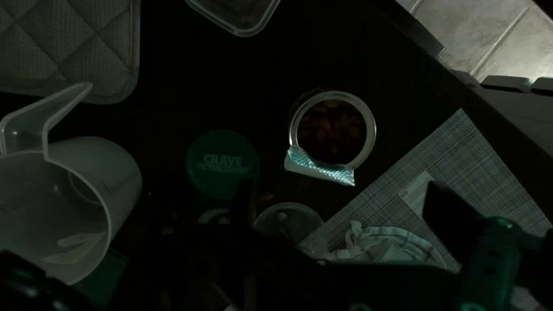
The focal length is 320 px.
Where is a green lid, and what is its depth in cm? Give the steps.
Position in the image: (222, 164)
Edge pixels: (194, 185), (246, 139)
Apparent size = sqrt((246 - 194)**2 + (185 - 139)**2) = 69 px
Physical size ~ 8.6 cm
Distance from the camera = focal length * physical size / apparent size = 320 * 8.6 / 69 = 39.9 cm
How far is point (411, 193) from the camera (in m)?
0.40
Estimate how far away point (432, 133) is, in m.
0.37
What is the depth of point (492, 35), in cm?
102.7
